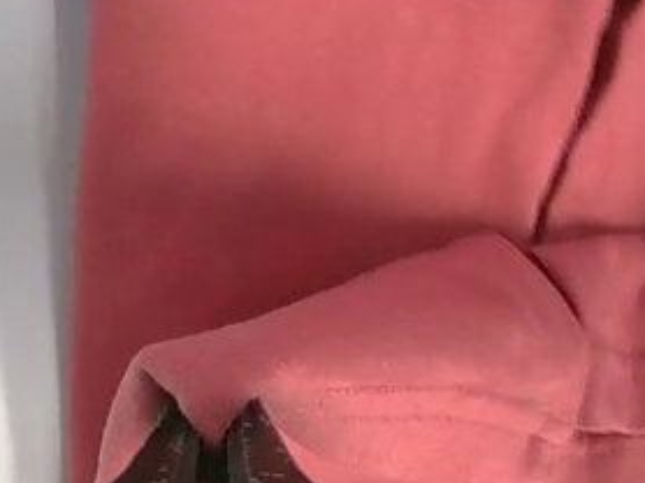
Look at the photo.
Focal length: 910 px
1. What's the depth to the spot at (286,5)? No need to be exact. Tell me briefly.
Estimated at 17 cm.
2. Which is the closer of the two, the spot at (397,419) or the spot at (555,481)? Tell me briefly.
The spot at (397,419) is closer to the camera.
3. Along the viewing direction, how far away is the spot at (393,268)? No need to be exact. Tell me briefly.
Approximately 20 cm.
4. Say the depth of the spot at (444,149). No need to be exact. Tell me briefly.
The camera is 20 cm from the spot at (444,149).
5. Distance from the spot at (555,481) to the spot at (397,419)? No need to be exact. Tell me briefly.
~6 cm
